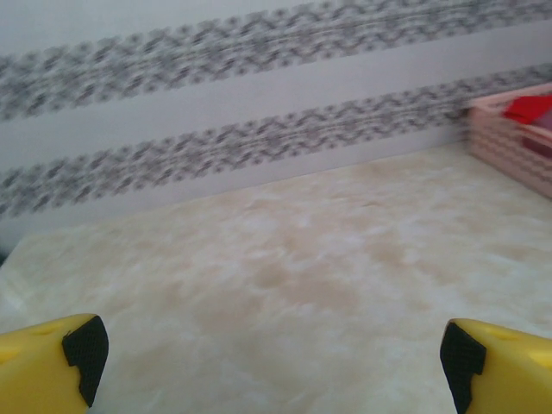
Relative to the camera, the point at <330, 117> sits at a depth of 50.3 centimeters.
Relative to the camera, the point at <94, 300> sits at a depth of 38.2 centimeters.
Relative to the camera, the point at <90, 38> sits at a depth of 39.2 centimeters.
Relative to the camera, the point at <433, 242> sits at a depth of 38.3 centimeters.
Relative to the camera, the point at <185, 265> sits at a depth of 40.9 centimeters.
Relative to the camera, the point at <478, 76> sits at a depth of 51.3 centimeters.
